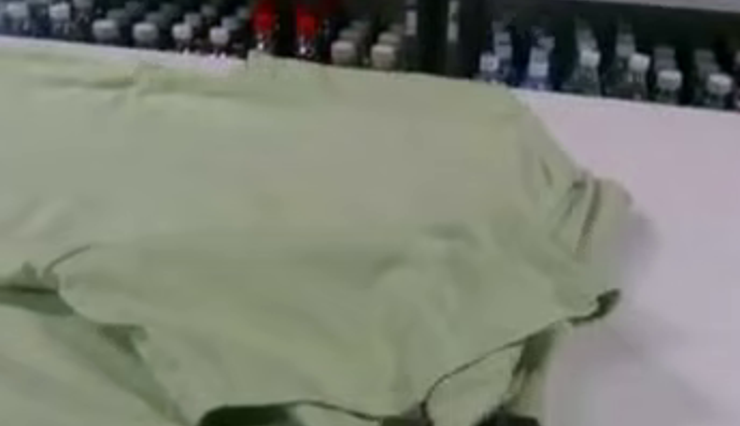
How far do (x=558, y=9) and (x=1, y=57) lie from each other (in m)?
1.08

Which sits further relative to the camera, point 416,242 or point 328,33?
point 328,33

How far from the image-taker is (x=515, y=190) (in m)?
0.37

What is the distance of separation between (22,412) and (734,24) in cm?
138.7

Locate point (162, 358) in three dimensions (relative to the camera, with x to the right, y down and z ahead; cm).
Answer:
(-7.6, 5.4, 26.9)

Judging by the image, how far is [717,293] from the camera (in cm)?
30.3

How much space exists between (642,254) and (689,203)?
6.1 centimetres

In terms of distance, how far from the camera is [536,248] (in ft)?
1.05

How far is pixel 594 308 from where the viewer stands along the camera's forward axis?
0.29 meters

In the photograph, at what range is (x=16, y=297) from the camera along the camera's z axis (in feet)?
1.04

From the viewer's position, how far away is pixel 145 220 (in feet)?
1.17

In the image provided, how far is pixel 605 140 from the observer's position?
1.405 feet

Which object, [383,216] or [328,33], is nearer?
[383,216]

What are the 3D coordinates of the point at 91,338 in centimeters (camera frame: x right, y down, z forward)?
(-11.1, 5.1, 29.5)

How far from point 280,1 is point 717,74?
2.579 ft

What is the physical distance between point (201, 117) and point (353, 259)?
175mm

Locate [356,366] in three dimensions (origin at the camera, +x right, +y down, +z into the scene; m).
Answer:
(-0.005, 0.058, 0.265)

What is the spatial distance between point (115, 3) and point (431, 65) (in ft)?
2.27

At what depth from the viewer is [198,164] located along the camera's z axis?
1.320 feet

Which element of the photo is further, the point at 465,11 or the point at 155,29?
the point at 155,29

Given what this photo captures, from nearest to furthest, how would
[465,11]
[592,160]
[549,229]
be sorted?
[549,229]
[592,160]
[465,11]

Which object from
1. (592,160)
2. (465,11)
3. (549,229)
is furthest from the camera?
(465,11)

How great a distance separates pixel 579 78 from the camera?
3.872 ft
